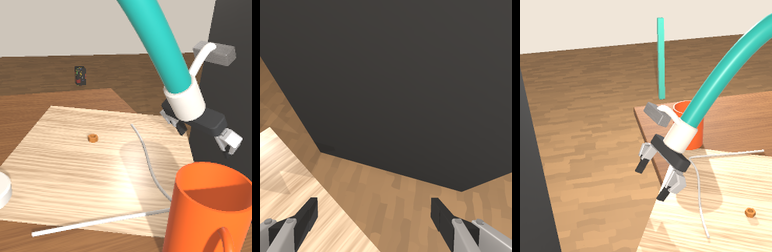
At what distance from the camera does point (408,134) appear?
About 63.0 cm

Taking depth into account, what's the distance between point (358,160) and point (507,111)?
About 81.3 cm

What's the distance between point (375,195) and point (408,134)?
About 53.4 cm

Can you tell how far point (384,4) is from the camera?
About 29.2 cm

Please compute the straight-line distance between point (296,76) and point (384,4).
About 35.8 cm

Say which is nearer to the lens: point (296,76) or point (470,96).
Point (470,96)

What's the distance to point (507,111) from the camera position?
About 43.2 cm

What depth would a depth sensor at the camera report for point (358,160)?
About 103.2 cm

